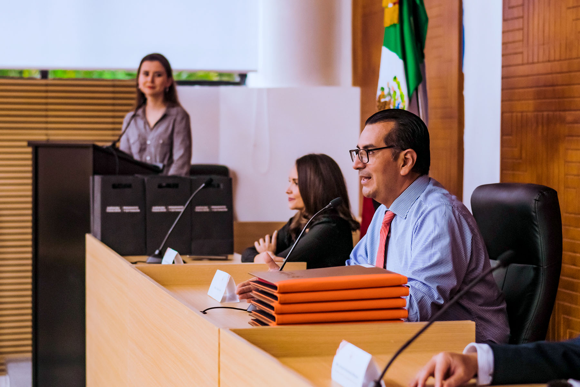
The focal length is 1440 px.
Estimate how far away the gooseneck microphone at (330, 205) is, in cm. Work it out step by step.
Edges: (342, 199), (279, 269)
Actual size across the line of sight ≈ 35.5 cm
Size in pixels = sqrt((342 - 279)^2 + (269 - 199)^2) = 94 px
Distance = focal length * actual size / size in pixels = 1440 * 35.5 / 94 = 543.8 cm
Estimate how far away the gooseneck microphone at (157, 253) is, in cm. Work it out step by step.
Edges: (210, 178), (152, 263)
Actual size across the line of sight ≈ 44.2 cm
Size in pixels = sqrt((210 - 152)^2 + (263 - 178)^2) = 103 px
Distance = focal length * actual size / size in pixels = 1440 * 44.2 / 103 = 617.9 cm
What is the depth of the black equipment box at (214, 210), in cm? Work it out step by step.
Edges: (211, 176), (210, 256)
Actual size across the line of sight ≈ 35.9 cm
Size in pixels = sqrt((211 - 210)^2 + (256 - 176)^2) = 80 px
Distance = focal length * actual size / size in pixels = 1440 * 35.9 / 80 = 646.2 cm
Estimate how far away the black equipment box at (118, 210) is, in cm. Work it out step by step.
Edges: (119, 175), (119, 254)
Actual size across the line of sight ≈ 34.9 cm
Size in pixels = 254 - 175 = 79 px
Distance = focal length * actual size / size in pixels = 1440 * 34.9 / 79 = 636.2 cm
